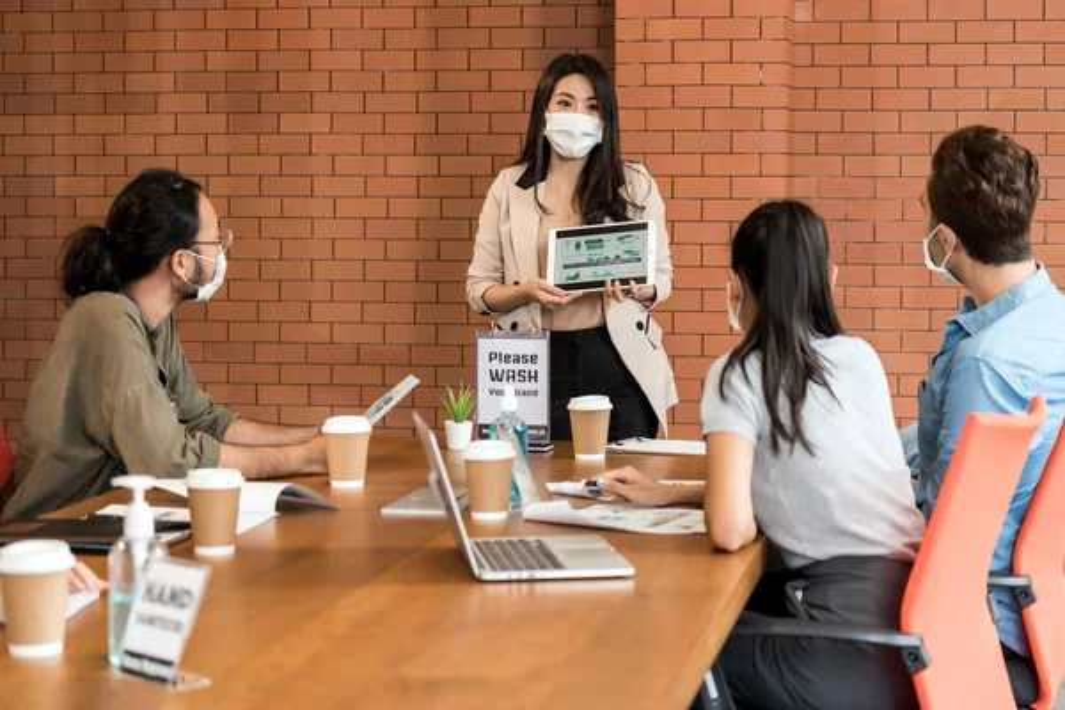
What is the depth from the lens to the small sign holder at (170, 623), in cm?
154.1
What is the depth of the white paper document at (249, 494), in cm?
274.4
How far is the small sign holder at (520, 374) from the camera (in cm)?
352.0
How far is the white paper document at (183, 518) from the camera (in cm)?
263.1
